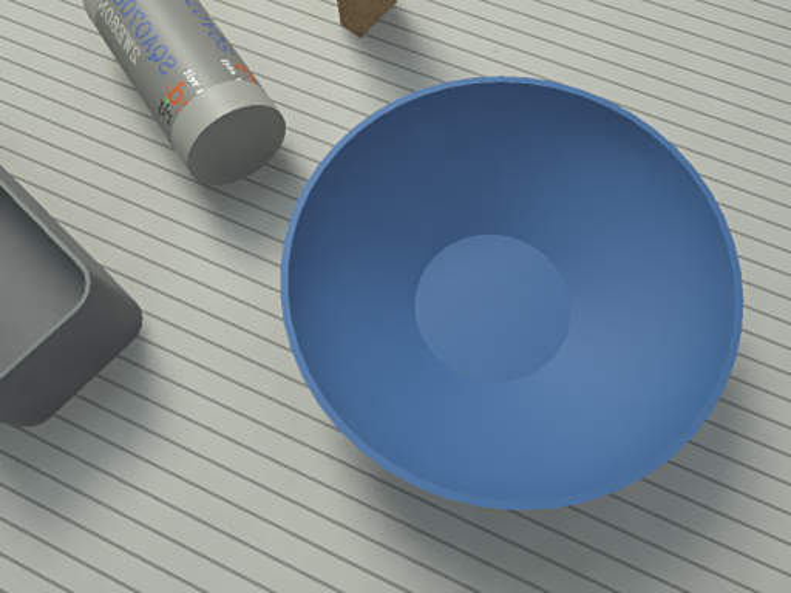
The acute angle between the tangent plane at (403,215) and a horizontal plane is 38 degrees.
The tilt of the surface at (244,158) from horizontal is 90 degrees.
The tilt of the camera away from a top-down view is 18 degrees.
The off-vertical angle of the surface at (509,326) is 90 degrees.
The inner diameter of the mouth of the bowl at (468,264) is 6 in.
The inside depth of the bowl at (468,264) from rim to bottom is 2 in.
